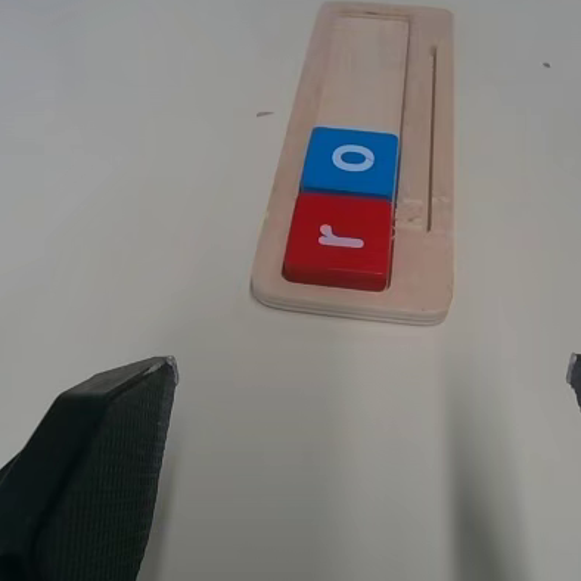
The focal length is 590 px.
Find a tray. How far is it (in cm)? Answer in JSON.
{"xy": [366, 62], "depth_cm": 24.1}
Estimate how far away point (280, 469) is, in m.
0.147
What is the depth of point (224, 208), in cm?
19.6
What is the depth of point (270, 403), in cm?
15.7
